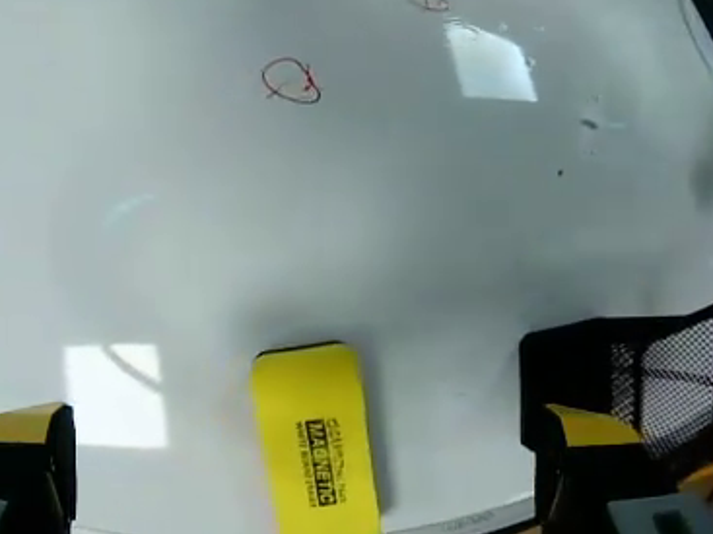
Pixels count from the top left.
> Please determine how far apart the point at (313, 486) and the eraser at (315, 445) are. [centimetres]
2.1
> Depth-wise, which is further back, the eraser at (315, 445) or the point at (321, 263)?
point at (321, 263)
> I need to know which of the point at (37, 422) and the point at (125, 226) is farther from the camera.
point at (125, 226)
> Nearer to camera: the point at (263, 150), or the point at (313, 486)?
point at (313, 486)
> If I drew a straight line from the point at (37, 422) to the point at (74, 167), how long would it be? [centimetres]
17.3
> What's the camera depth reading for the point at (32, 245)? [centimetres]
18.3
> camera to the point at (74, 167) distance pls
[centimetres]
19.2
